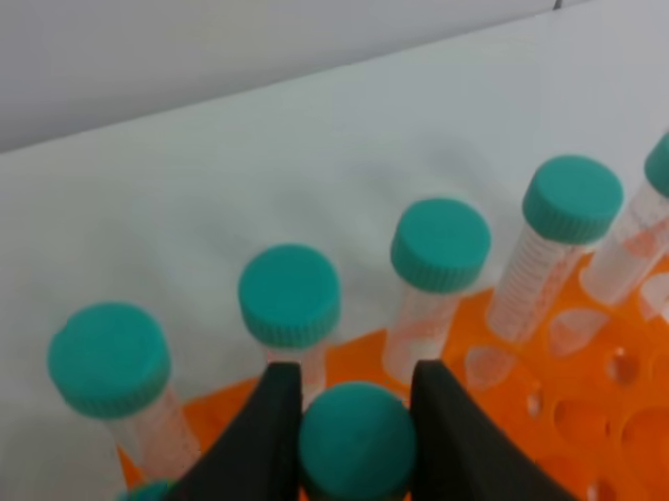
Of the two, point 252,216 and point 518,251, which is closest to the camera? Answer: point 518,251
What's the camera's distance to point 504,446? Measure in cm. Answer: 8.1
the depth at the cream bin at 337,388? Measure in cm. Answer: cream bin not visible
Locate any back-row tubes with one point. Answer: 440,243
